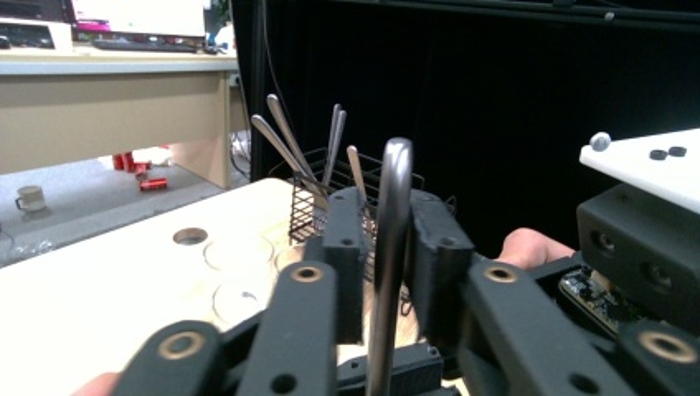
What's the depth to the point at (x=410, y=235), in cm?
roughly 9.2 cm
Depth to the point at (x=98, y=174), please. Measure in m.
roughly 2.090 m
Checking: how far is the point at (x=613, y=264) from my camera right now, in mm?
roughly 121 mm
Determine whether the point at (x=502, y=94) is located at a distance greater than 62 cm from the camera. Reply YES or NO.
YES
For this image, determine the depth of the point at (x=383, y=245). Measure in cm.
roughly 9.0 cm
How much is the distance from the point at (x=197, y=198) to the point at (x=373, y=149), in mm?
roughly 1113 mm
